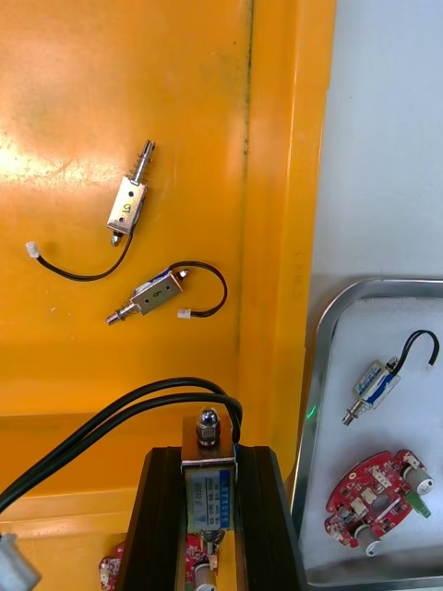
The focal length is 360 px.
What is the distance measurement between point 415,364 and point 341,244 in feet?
0.367

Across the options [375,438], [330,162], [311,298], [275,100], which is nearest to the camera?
[275,100]

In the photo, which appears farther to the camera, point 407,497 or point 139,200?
point 407,497

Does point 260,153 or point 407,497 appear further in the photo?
point 407,497

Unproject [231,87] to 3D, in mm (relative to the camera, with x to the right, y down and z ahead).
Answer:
(11, -116, 209)

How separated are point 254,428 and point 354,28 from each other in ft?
0.805

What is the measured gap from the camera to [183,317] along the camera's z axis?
231 mm

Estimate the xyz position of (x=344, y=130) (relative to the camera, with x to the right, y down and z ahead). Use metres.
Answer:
(0.083, -0.097, 0.225)

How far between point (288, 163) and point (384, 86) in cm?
11.8

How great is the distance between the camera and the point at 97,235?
8.68 inches

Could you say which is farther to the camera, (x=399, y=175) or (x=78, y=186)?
(x=399, y=175)

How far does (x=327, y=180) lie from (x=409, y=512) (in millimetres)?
284

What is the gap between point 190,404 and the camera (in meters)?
0.257

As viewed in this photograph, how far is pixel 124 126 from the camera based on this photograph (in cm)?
20.7

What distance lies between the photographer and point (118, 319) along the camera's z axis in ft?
0.769

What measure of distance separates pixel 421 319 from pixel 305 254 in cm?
14.5

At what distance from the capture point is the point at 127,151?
211 millimetres

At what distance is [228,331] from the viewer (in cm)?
24.8

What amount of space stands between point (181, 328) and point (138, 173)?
0.102 m

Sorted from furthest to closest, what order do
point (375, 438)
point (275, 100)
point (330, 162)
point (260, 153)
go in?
point (375, 438), point (330, 162), point (260, 153), point (275, 100)

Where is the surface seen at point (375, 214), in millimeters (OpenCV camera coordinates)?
(109, -48, 241)

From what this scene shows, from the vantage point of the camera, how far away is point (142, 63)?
0.658 feet

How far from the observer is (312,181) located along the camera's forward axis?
0.163 metres
